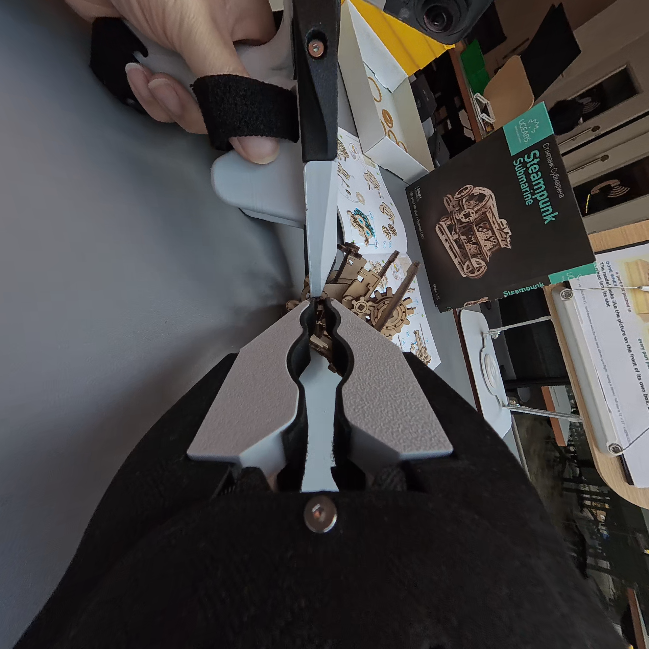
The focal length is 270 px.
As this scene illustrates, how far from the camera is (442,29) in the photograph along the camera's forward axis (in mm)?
147

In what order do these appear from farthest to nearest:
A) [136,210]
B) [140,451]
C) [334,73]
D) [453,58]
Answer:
[453,58]
[136,210]
[334,73]
[140,451]

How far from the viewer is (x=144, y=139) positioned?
14.9cm

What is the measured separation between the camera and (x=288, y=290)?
0.653 ft

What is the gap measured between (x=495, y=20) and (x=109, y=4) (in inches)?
147.68

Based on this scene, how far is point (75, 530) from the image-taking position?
9.9 centimetres

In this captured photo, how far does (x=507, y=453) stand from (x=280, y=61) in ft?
0.566

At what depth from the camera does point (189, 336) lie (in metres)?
0.142

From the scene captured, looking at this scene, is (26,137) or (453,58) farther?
(453,58)

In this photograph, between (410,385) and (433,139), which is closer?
(410,385)

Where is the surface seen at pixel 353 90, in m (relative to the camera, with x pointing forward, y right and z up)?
(0.335, 0.035, 0.287)

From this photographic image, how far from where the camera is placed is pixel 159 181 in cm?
14.9

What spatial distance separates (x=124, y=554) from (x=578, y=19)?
600.4 centimetres

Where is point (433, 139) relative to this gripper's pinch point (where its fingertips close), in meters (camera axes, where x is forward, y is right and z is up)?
(0.416, 0.230, 0.374)

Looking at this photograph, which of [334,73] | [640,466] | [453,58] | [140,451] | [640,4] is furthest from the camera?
[640,4]

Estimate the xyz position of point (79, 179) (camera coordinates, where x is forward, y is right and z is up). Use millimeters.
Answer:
(124, -111, 66)

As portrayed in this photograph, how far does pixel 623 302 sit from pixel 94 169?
20.86 inches

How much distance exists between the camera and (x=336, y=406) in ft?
0.252

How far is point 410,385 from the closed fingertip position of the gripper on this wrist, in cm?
8.2

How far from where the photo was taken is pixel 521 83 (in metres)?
1.556

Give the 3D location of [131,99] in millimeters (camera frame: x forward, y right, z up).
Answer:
(139, -99, 115)

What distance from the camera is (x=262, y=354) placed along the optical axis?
95 mm

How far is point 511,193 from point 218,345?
370 millimetres

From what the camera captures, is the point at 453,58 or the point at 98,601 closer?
the point at 98,601

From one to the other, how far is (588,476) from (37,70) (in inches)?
253.06

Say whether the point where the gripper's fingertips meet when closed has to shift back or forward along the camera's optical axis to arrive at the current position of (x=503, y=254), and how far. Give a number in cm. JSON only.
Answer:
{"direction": "forward", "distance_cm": 18.0}

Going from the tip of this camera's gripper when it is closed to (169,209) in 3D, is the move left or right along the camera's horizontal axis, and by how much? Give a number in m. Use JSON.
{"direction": "left", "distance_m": 0.084}
